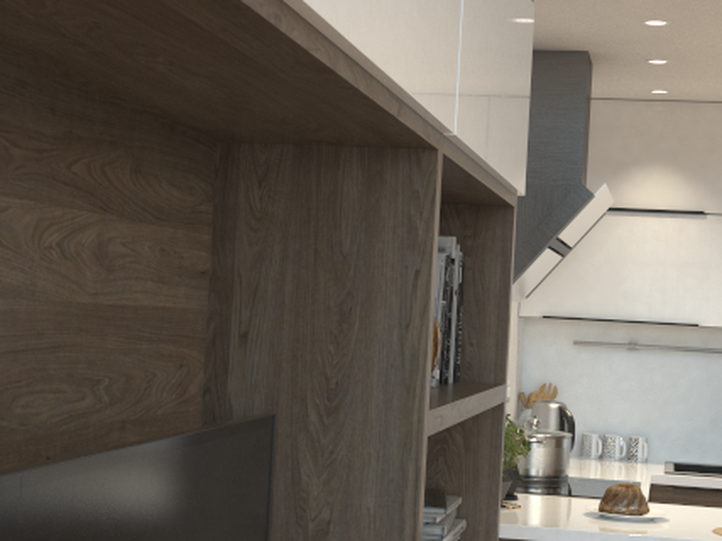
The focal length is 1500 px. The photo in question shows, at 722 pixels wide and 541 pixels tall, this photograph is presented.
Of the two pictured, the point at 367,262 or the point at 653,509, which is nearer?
the point at 367,262

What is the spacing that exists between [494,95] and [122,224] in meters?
0.89

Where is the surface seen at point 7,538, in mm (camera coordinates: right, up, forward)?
(-276, -209, 1176)

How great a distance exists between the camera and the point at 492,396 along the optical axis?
2.80m

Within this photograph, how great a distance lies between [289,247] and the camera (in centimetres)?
207

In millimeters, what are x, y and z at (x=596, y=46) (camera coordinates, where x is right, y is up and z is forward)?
(813, 775, 5177)

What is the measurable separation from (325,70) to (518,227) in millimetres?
3776

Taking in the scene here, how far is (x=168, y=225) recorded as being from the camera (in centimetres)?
192

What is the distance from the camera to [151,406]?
1.89m

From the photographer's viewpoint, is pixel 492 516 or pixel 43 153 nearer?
pixel 43 153

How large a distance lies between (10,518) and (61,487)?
0.32 feet

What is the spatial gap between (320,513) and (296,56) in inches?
34.8

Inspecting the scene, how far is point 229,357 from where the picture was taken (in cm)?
209

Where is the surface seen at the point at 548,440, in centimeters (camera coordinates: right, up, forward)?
(68, -62, 540)

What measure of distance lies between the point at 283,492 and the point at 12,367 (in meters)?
0.66

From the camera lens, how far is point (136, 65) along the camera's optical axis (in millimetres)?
1446

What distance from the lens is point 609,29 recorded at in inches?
191

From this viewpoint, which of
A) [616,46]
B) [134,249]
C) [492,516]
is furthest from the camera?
[616,46]

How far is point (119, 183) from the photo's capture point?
1746 millimetres

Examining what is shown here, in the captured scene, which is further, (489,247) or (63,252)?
(489,247)

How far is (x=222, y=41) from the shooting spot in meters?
1.29

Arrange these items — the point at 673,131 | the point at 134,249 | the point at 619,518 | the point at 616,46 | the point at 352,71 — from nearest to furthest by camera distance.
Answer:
the point at 352,71, the point at 134,249, the point at 619,518, the point at 616,46, the point at 673,131

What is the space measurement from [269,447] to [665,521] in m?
2.88
